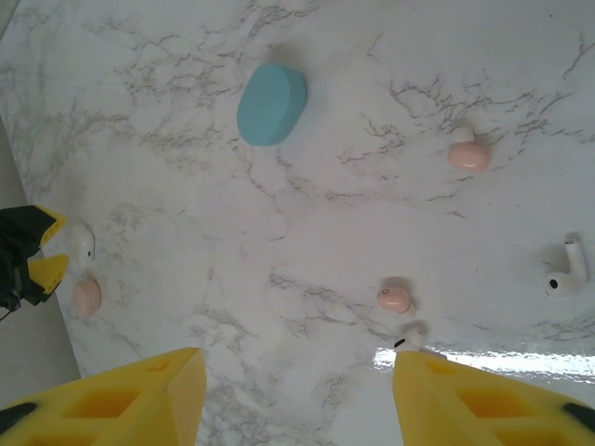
[request] If a horizontal line swept up the image from its bottom edge, which would it touch first, the pinkish-orange earbud at (468,153) or the white stemmed earbud at (564,278)?
A) the pinkish-orange earbud
B) the white stemmed earbud
[reply] B) the white stemmed earbud
[request] Sideways bump of the white stemmed earbud at (564,278) with the gripper: leading edge is left or right, camera view?
A) left
B) right
[reply] B) right
[request] Consider two statements: the white stemmed earbud at (564,278) is to the right of the pinkish-orange earbud at (468,153), and the white stemmed earbud at (564,278) is to the left of the pinkish-orange earbud at (468,153). Which statement holds, the first claim or the second claim?
A) the first claim
B) the second claim
[reply] A) the first claim
[request] In OpenGL-style texture coordinates with v = 0 at the bottom of the image, which has the greater v, the pinkish-orange earbud at (468,153) or the white stemmed earbud at (564,278)?
A) the white stemmed earbud
B) the pinkish-orange earbud
[reply] B) the pinkish-orange earbud
[request] If only the left half of the picture were kept, would the pinkish-orange earbud at (468,153) be cropped out?
A) yes
B) no
[reply] A) yes
